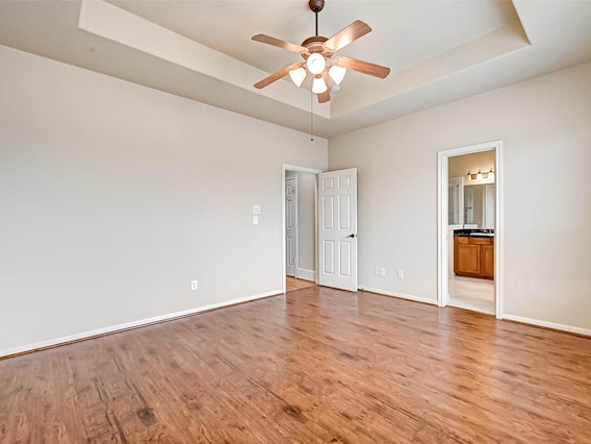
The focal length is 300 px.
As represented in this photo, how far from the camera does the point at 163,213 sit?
3.72m

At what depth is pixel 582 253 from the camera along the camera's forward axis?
9.68ft

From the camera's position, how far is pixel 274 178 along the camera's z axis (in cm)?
484

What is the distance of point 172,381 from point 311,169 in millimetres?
3954

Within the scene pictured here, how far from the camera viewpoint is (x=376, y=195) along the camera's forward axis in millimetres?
4845

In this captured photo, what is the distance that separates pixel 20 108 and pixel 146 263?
185 centimetres

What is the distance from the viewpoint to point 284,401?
2.00 meters

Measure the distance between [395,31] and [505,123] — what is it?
1.74 metres

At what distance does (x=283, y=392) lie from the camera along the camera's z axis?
6.91 feet

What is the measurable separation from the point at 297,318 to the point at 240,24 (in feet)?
10.4

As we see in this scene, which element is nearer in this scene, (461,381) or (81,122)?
(461,381)

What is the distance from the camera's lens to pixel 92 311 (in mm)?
3228

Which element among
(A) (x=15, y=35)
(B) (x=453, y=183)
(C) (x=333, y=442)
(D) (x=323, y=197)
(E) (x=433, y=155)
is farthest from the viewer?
(B) (x=453, y=183)

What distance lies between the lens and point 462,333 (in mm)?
3092

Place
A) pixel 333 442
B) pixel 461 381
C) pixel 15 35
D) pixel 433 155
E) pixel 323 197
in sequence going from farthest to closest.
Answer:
pixel 323 197, pixel 433 155, pixel 15 35, pixel 461 381, pixel 333 442

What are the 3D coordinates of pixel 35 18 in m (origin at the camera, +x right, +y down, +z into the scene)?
(-2.01, -1.58, 2.43)

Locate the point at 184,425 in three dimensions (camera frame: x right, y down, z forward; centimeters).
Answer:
(-65, 120, 181)

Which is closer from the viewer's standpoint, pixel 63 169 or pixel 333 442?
pixel 333 442

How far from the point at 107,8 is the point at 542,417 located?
4.35 meters

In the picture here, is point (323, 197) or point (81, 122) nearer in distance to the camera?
point (81, 122)

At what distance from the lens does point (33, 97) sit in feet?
9.64

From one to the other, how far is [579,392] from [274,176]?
13.5 feet

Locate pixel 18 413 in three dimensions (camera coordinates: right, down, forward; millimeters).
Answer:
(-1762, 1217, 1997)
